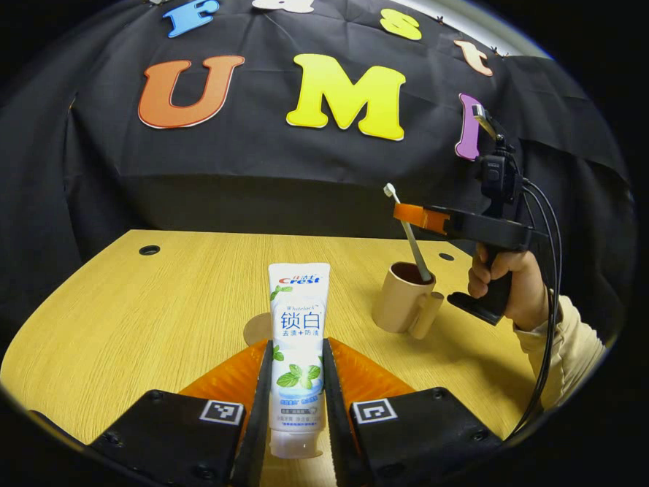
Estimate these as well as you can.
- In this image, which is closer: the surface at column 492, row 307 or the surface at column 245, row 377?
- The surface at column 245, row 377
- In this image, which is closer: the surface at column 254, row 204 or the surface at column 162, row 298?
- The surface at column 162, row 298
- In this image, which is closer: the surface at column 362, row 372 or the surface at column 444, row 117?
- The surface at column 362, row 372
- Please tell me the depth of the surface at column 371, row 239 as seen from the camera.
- Approximately 28.3 in
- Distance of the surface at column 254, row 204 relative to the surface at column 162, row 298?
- Approximately 14.3 in
